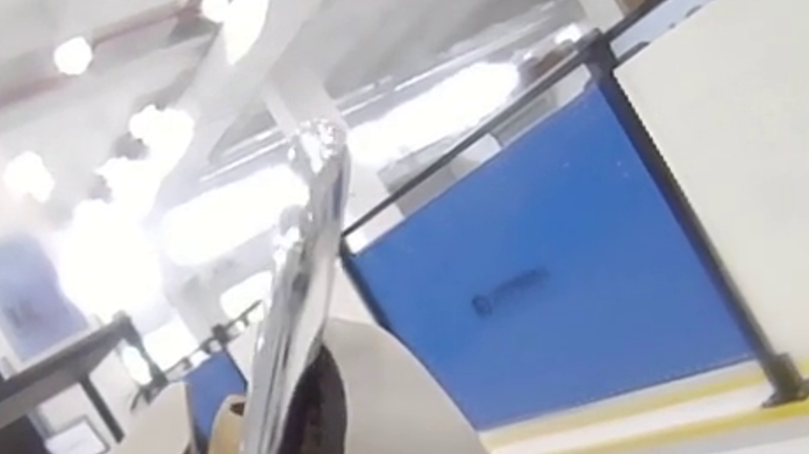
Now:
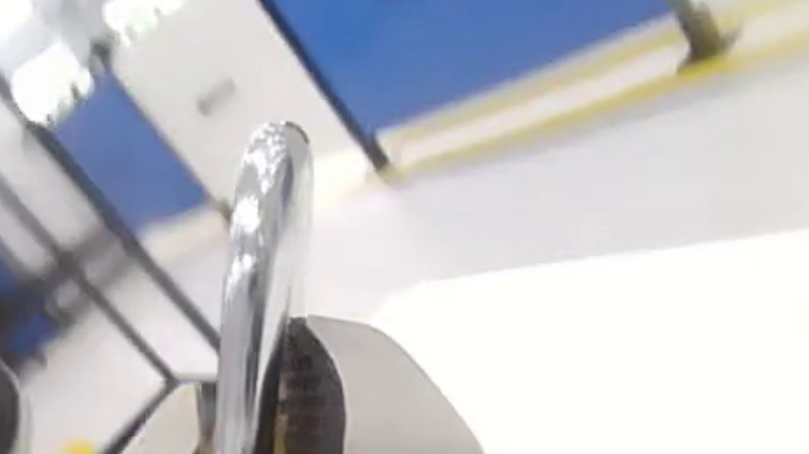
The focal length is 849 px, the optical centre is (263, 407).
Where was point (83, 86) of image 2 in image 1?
[196, 360]
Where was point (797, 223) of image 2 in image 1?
out of view
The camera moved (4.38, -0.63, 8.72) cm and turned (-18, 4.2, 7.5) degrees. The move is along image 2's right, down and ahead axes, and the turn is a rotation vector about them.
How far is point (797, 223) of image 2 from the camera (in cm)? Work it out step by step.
Same point in image 1: out of view, so can't triangulate
Estimated depth ≈ 148.3 cm
